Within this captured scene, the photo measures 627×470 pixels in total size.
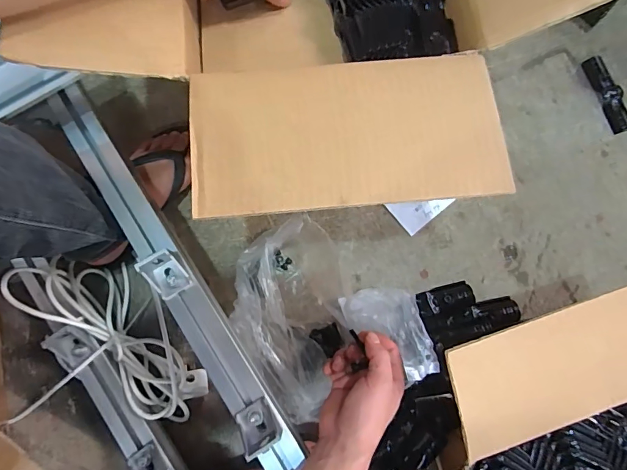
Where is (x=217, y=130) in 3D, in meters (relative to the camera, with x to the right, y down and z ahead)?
(-0.080, -0.087, 0.340)

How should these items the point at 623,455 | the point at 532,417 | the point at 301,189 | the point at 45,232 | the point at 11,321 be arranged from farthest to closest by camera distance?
1. the point at 11,321
2. the point at 623,455
3. the point at 532,417
4. the point at 45,232
5. the point at 301,189

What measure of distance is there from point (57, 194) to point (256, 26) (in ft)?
0.88

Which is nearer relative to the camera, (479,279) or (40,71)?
(40,71)

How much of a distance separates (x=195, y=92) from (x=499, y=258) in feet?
1.58

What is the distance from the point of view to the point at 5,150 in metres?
0.31

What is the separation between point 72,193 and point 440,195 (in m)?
0.35

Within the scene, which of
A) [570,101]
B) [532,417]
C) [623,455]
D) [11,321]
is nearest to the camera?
[532,417]

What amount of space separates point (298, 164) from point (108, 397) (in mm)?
417

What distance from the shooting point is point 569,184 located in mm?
627

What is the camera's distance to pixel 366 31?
1.387 feet

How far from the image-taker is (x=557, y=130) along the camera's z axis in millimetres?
642

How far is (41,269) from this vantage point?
0.54 m

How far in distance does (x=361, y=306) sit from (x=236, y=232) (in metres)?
0.24

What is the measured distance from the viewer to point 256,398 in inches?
16.39

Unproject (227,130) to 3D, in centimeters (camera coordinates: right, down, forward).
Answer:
(-7.2, -8.8, 34.0)

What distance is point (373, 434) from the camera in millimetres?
375

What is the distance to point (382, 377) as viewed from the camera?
39.1cm

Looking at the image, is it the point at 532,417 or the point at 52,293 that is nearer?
the point at 532,417

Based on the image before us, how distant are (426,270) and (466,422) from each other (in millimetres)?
244

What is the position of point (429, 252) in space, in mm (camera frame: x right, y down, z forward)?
(174, 26, 607)

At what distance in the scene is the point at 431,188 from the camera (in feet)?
1.08

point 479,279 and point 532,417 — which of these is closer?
point 532,417
